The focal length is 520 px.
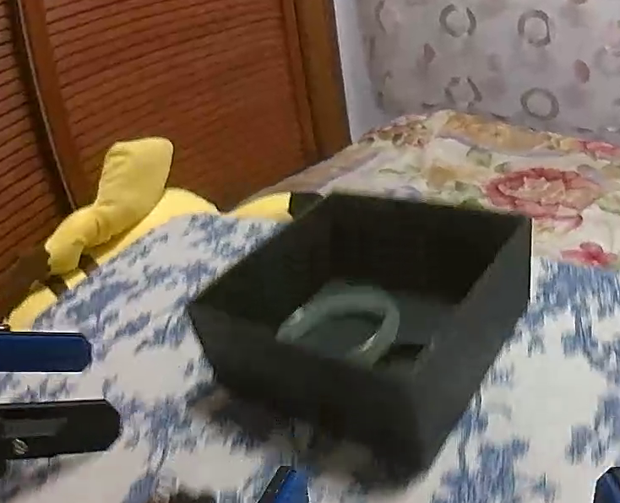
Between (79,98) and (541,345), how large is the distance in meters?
0.934

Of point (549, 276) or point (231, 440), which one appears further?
point (549, 276)

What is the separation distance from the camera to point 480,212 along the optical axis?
26.3 centimetres

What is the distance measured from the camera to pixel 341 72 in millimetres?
2309

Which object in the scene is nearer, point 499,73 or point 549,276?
point 549,276

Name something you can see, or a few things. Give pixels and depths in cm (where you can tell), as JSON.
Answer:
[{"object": "pale green bangle", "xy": [340, 327]}, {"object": "ribbed wooden door", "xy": [32, 31]}, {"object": "yellow plush toy", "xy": [125, 217], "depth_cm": 72.5}]

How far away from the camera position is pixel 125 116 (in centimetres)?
99.5

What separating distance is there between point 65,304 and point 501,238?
368 mm

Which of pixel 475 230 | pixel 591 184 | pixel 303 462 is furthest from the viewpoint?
pixel 591 184

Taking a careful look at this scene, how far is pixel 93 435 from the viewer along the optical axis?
0.536ft

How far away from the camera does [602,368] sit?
0.710 ft

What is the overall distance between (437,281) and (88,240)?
0.552m

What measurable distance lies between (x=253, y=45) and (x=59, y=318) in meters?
1.005

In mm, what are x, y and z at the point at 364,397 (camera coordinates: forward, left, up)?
(191, -20, -55)

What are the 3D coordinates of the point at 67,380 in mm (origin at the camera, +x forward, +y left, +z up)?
(328, 174, -78)

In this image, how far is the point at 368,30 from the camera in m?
2.236

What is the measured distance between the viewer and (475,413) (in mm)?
216

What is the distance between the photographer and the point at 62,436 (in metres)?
0.153
